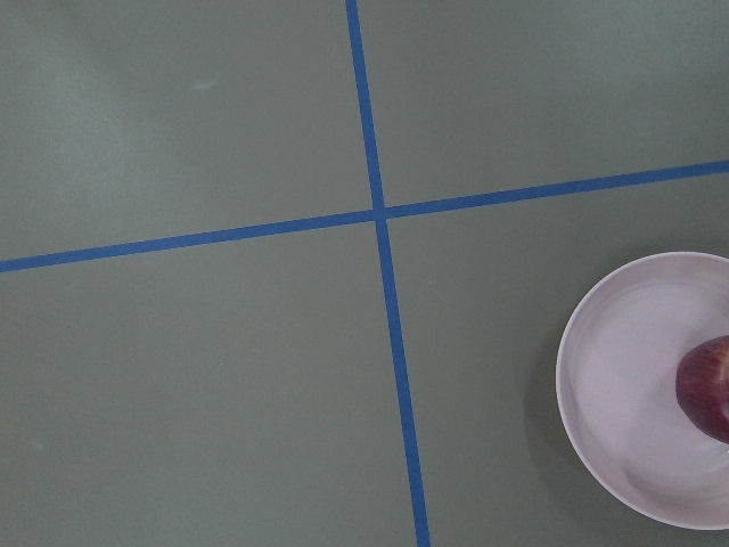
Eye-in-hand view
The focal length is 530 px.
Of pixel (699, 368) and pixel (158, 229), pixel (158, 229) is lower.
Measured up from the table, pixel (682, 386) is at 1.3 inches.
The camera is 17.3 inches above the table.
